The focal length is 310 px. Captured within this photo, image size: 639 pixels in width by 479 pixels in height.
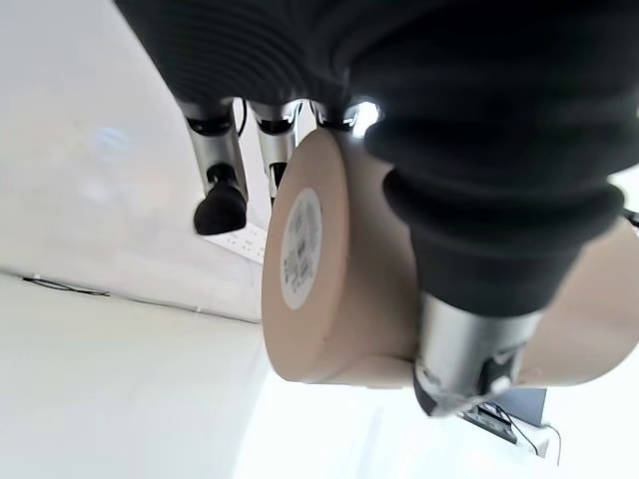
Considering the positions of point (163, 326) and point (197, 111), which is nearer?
point (197, 111)

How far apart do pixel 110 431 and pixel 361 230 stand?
25.73 inches

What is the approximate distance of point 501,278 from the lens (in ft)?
0.205

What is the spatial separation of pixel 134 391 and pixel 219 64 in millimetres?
635

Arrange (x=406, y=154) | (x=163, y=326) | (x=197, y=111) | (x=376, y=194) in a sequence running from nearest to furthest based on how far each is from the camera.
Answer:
(x=406, y=154) → (x=376, y=194) → (x=197, y=111) → (x=163, y=326)

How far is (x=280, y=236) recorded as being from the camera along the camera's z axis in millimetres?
133

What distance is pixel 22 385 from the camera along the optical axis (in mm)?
442

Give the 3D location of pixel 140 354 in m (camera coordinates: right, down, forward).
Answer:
(-0.321, 0.174, 0.554)

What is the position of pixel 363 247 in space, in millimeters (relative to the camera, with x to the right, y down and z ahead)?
(11, -2, 84)

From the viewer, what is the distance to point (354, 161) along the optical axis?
9.1cm

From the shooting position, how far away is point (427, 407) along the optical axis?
0.312 feet

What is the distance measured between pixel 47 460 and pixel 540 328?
0.670 meters

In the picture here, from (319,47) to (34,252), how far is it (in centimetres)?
58.7

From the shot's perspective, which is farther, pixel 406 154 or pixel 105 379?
pixel 105 379

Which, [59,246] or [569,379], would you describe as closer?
[569,379]

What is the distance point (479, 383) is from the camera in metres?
0.083

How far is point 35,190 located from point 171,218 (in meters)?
0.190

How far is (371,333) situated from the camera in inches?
3.41

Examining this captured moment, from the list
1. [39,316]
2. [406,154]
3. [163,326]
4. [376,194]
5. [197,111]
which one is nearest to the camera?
[406,154]

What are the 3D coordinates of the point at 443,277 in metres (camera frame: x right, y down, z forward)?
(0.027, 0.005, 0.070)

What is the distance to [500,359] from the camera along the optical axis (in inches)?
3.09

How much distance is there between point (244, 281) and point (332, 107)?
64.5cm

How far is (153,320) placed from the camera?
565 millimetres
